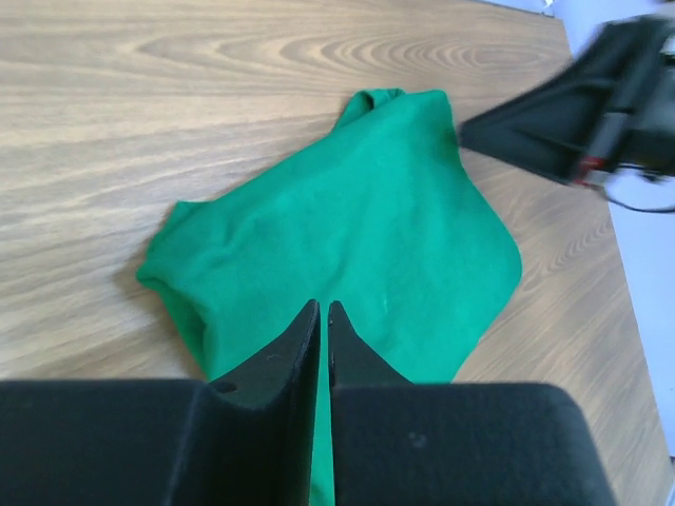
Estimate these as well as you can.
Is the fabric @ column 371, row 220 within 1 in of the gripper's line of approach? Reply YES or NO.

NO

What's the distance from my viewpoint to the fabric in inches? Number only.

11.1

